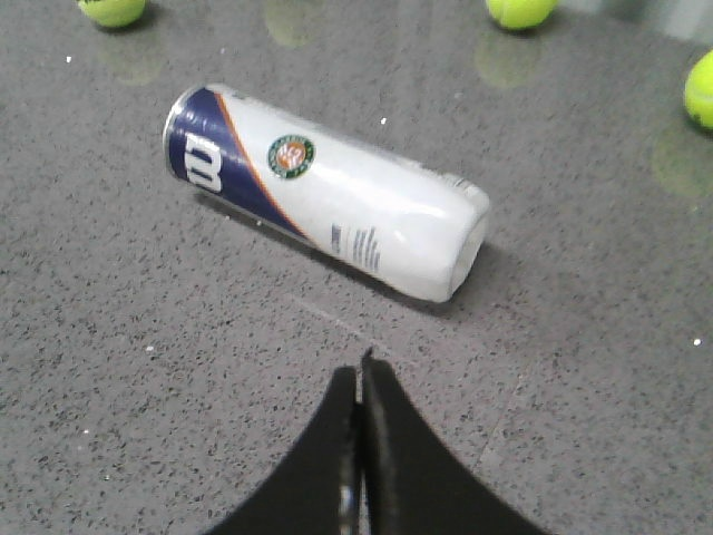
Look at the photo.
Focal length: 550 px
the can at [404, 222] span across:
6.9 cm.
